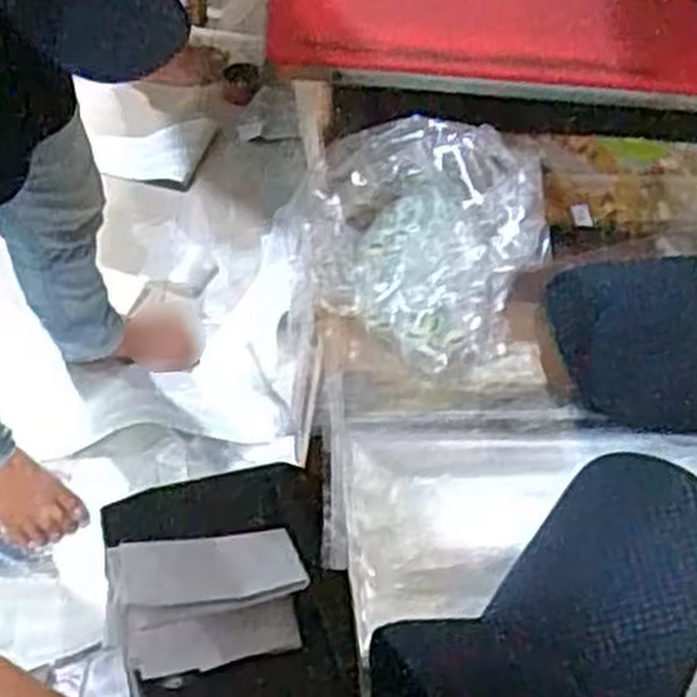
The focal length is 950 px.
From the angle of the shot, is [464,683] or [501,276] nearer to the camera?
[464,683]

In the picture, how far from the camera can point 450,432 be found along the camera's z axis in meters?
0.654

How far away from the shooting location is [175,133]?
1.797 metres

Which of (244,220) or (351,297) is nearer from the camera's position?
(351,297)

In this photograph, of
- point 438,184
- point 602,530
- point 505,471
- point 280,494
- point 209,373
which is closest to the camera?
point 602,530

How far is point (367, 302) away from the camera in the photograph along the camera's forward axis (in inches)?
26.59

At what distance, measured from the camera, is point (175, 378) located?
144.8cm

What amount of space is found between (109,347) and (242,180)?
449 mm

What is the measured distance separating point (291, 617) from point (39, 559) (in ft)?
2.071

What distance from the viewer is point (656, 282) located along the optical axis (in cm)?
72.8

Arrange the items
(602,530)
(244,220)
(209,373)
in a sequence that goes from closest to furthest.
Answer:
(602,530) → (209,373) → (244,220)

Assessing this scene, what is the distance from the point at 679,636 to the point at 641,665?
21 millimetres

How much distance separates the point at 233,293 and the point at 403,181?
0.893 meters

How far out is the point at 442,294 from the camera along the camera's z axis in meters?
0.668

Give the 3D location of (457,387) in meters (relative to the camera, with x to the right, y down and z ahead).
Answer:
(0.077, 0.027, 0.681)

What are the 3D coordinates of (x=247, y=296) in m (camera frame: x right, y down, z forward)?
(-0.172, -0.090, 1.601)

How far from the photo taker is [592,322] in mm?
723

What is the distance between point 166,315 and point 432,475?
99.0 centimetres

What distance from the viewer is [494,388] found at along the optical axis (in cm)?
68.9

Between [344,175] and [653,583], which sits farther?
[344,175]

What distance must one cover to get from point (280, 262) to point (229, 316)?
167mm

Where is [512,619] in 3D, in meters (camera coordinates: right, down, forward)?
(0.078, 0.129, 0.465)

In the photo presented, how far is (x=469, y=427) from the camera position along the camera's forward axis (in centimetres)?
65.9
